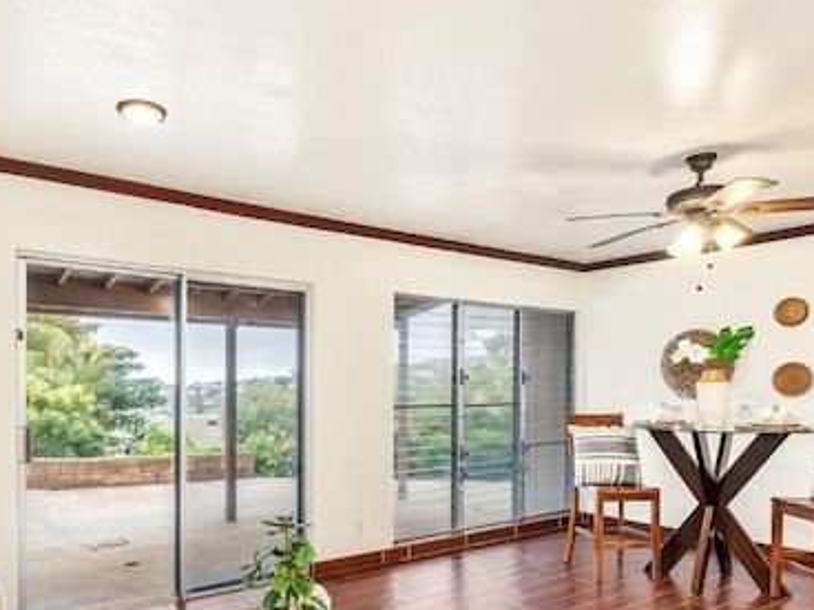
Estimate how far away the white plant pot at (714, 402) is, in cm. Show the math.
Edges: (713, 381), (713, 429)
True size ≈ 31.5 cm
Size in the image = 429 − 381 = 48 px
Focal length ≈ 680 px
Distance from the camera = focal length × true size / size in the image = 680 × 31.5 / 48 = 446.2 cm
